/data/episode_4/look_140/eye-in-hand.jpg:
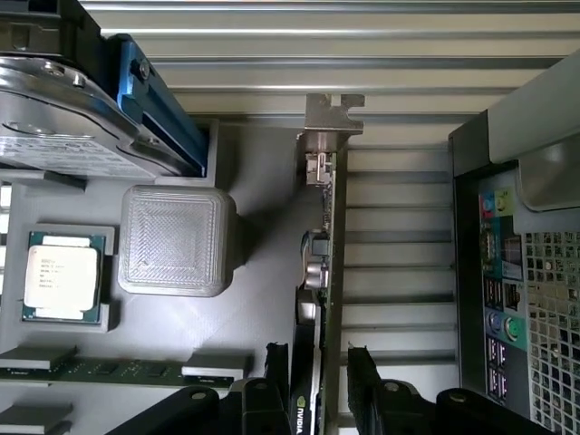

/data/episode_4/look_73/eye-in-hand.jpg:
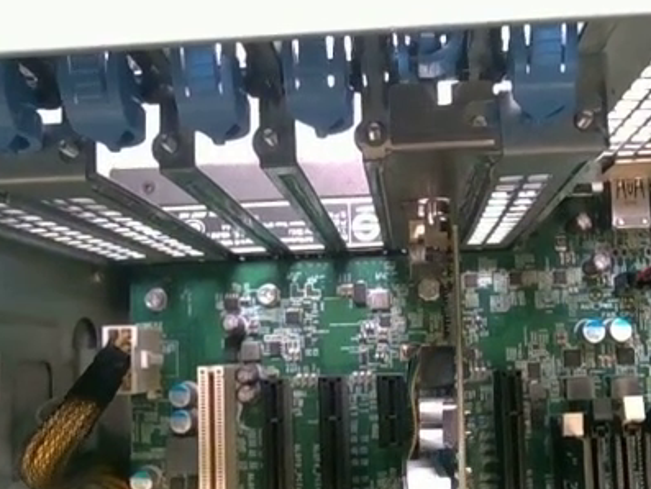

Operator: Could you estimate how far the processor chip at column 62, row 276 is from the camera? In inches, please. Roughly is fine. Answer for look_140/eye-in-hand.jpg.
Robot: Approx. 8 inches
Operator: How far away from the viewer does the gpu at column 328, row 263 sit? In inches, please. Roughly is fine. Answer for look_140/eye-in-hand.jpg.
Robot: Approx. 6 inches
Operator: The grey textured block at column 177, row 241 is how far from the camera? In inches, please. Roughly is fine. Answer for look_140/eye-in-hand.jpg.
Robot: Approx. 4 inches
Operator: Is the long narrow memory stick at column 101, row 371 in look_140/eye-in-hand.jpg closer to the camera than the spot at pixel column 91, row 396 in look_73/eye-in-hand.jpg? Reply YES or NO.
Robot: NO
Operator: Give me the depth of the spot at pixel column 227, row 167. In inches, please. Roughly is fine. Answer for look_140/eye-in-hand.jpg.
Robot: Approx. 9 inches
